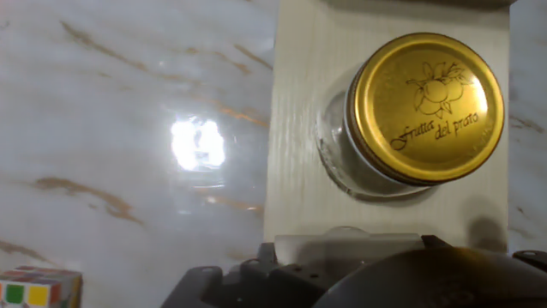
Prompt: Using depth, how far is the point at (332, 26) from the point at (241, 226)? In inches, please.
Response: About 8.3 in.

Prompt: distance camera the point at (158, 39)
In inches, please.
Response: About 15.7 in.

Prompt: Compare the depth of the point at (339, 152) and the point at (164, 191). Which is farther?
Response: The point at (164, 191).

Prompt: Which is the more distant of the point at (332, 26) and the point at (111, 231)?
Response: The point at (111, 231).

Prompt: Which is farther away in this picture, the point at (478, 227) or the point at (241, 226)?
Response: The point at (241, 226).

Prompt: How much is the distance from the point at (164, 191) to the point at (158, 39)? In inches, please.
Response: About 6.1 in.

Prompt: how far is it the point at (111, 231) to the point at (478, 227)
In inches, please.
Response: About 12.6 in.

